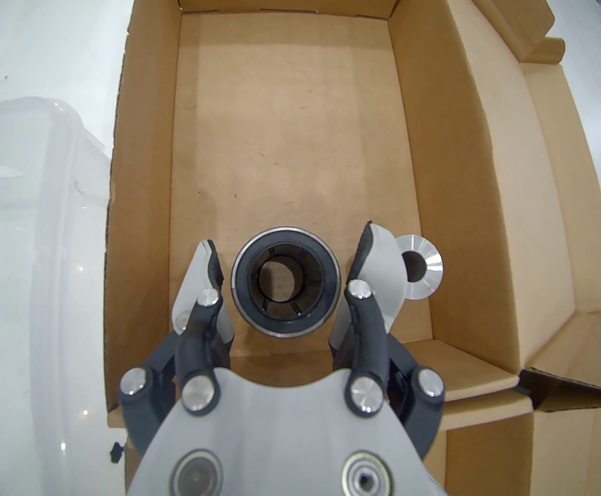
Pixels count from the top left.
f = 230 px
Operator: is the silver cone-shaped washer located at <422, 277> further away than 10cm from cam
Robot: yes
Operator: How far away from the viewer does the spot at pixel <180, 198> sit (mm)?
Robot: ~174mm
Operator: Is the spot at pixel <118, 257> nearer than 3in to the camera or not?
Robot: no
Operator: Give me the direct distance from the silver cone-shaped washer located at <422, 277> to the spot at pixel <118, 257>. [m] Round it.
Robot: ~0.16m
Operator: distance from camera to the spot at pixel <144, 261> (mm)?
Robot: ~135mm
